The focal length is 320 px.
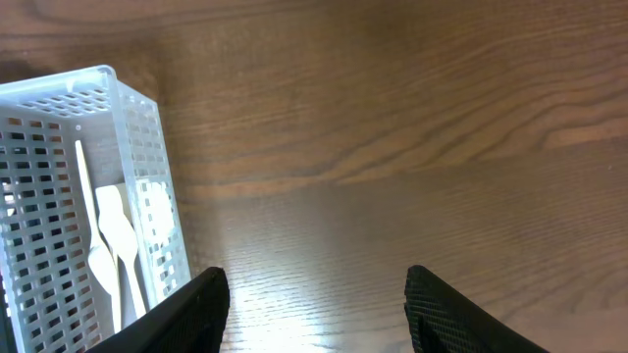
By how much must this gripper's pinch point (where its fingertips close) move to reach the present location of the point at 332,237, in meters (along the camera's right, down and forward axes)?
(0.023, 0.033, 0.250)

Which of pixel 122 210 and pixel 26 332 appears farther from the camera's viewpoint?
pixel 122 210

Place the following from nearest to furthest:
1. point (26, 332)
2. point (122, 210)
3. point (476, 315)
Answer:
point (476, 315) < point (26, 332) < point (122, 210)

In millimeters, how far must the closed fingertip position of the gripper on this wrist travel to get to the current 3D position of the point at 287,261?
260

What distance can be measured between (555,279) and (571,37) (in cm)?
26.0

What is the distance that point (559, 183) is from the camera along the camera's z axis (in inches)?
13.33

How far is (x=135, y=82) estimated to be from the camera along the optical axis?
0.34 meters

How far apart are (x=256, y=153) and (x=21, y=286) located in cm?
23.4

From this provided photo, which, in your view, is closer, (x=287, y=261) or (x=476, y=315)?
(x=476, y=315)

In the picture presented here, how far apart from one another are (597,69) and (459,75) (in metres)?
0.14

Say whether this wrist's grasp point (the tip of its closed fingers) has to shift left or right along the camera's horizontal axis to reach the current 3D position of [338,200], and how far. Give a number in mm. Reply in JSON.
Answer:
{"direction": "right", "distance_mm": 29}

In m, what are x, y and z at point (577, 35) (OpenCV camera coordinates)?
(0.282, -0.147, 0.334)

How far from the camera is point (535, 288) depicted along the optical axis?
1.122ft

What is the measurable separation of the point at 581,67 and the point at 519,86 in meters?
0.07

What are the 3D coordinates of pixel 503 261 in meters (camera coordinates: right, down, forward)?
(0.209, 0.093, 0.342)

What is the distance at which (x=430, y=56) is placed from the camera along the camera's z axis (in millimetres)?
337

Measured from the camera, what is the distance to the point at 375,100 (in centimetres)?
34.0

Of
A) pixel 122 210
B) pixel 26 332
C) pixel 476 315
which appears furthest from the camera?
pixel 122 210

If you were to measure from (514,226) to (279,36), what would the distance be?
32.6 cm

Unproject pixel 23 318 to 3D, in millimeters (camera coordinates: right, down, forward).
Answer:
(-241, 120, 265)

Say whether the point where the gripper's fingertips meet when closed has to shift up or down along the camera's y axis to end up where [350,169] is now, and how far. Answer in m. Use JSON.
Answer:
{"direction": "up", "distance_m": 0.041}

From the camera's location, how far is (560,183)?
0.34m

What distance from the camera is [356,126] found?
1.118 feet

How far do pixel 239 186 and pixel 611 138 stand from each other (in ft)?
1.31

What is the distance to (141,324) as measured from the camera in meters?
0.06

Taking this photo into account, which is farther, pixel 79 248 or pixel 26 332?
pixel 79 248

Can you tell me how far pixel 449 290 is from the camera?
7.6 centimetres
